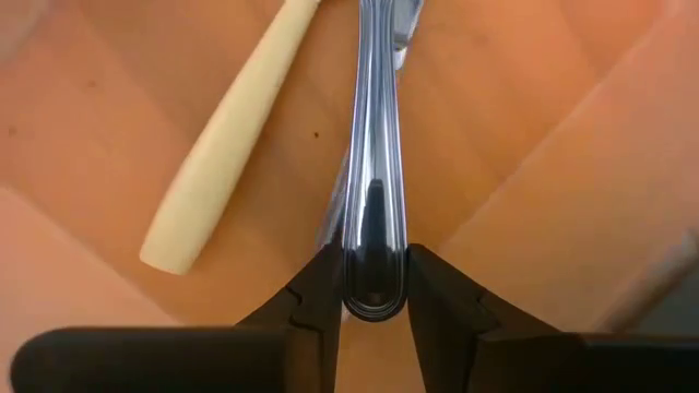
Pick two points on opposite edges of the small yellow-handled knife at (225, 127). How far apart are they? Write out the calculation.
Actual size ≈ 1.6 cm
Edges: (210, 120), (254, 142)
Apparent size = √((254 − 210)² + (142 − 120)²) = 49 px
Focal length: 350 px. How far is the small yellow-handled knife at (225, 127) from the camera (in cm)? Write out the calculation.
Distance from the camera = focal length × actual size / apparent size = 350 × 1.6 / 49 = 11.4 cm
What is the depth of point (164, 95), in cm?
13.1
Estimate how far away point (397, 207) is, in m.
0.11
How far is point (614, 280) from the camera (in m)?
0.15
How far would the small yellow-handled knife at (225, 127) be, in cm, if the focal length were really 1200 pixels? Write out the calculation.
Distance from the camera = focal length × actual size / apparent size = 1200 × 1.6 / 49 = 39.2 cm
